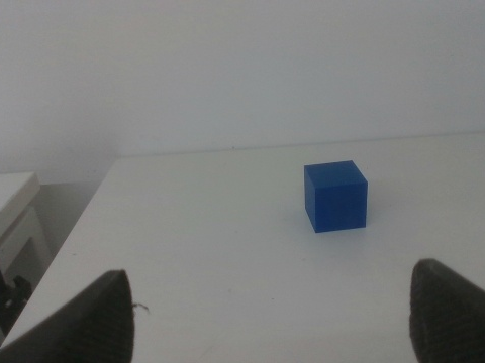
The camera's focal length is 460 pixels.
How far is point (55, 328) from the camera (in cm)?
8.6
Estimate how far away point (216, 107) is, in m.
0.628
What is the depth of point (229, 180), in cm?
56.8
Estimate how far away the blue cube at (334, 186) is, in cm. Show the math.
True size ≈ 6.8 cm
Endpoints: (332, 162), (340, 230)
Size in the image = √((340 − 332)² + (230 − 162)²) = 68 px
Distance = focal length × true size / size in the image = 460 × 6.8 / 68 = 46.0 cm
